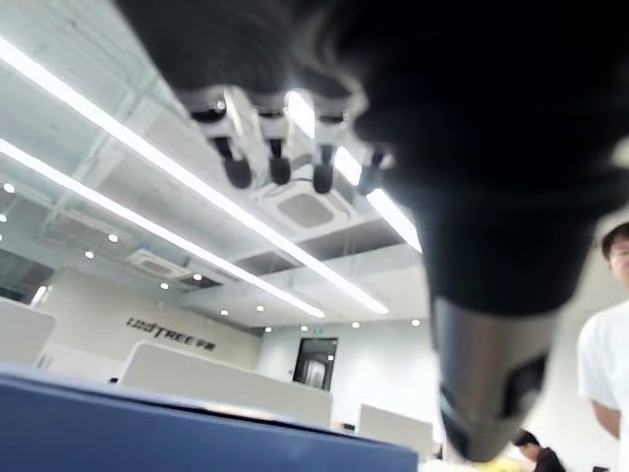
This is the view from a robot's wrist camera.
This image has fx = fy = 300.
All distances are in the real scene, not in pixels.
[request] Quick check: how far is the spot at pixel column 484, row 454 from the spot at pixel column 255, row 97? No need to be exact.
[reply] Close to 0.14 m.
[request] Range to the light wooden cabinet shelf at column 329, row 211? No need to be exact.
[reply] No light wooden cabinet shelf in view, so I can't say.
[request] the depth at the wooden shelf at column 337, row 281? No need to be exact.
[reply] I can't tell, because I don't see any wooden shelf.
